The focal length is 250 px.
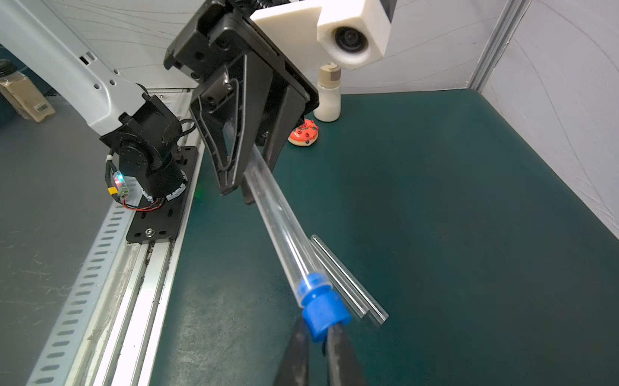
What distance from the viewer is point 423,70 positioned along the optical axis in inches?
26.46

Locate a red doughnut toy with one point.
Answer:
[304,132]

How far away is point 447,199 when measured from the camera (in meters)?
0.470

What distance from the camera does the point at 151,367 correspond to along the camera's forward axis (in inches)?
11.61

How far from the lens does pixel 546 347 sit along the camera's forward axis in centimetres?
32.0

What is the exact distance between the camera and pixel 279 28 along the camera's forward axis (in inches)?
6.45

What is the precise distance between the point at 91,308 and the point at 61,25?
31.3cm

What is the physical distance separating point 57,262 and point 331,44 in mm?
469

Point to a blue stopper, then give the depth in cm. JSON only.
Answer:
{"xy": [321, 312], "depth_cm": 9.1}

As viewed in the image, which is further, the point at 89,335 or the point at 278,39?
the point at 89,335

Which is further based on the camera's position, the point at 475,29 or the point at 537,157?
the point at 475,29

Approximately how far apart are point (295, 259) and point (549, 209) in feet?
1.912

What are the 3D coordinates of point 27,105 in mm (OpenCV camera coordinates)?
(-600, -173, 543)

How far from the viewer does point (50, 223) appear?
0.406 meters

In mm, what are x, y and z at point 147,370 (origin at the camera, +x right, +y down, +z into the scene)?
(-185, 191, 293)

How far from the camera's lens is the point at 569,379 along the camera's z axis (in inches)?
11.80

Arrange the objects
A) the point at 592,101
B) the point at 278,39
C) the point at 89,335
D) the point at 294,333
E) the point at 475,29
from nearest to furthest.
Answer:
the point at 294,333 → the point at 278,39 → the point at 89,335 → the point at 592,101 → the point at 475,29

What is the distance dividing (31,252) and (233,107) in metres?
0.426

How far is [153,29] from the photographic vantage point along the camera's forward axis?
0.576 meters
